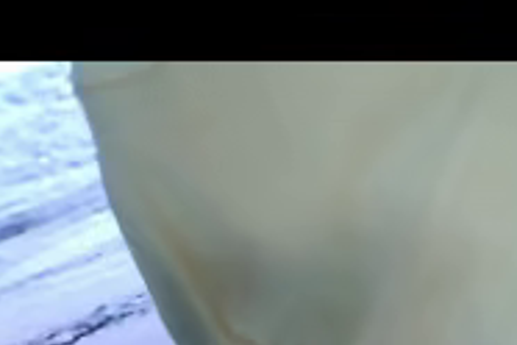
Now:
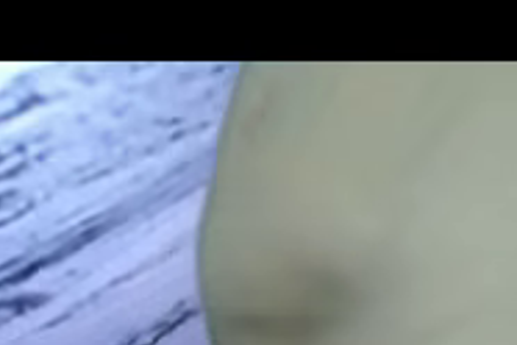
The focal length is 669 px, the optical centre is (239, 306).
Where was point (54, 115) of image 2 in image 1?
out of view
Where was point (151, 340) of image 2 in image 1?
[71, 339]
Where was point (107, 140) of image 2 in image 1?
[33, 149]
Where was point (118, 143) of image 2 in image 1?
[44, 153]
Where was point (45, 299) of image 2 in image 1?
out of view
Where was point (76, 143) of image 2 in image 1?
[6, 147]
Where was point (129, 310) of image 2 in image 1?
[53, 303]
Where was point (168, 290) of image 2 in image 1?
[91, 292]
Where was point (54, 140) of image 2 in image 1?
out of view
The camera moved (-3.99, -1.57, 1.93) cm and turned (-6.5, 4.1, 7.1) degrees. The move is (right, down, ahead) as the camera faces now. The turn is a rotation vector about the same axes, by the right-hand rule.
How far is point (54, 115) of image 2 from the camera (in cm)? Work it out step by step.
In image 1: out of view, so can't triangulate
Depth ≈ 12.4 cm
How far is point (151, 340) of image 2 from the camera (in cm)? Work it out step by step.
In image 1: (71, 339)
Lens distortion: small
Without the rotation = (71, 339) rotated by (6.5, -4.1, -7.1) degrees = (20, 287)
Shift in x = 20 − 151 = -131 px
Pixels from centre = 20 − 239 = -219 px
Depth = (focal length × move right − pixels from centre × move ahead) ÷ shift = (669 × (-3.99) − (-219) × 1.93) ÷ (-131) = (-2669.31 − (-422.67)) ÷ (-131) = -2246.64 ÷ (-131) = 17.1 cm
